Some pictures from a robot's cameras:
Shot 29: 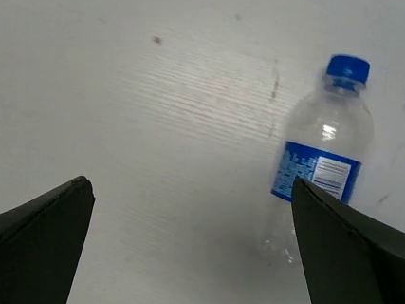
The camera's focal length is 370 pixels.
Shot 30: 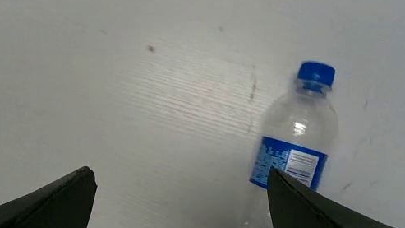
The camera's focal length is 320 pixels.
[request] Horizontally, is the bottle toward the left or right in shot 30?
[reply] right
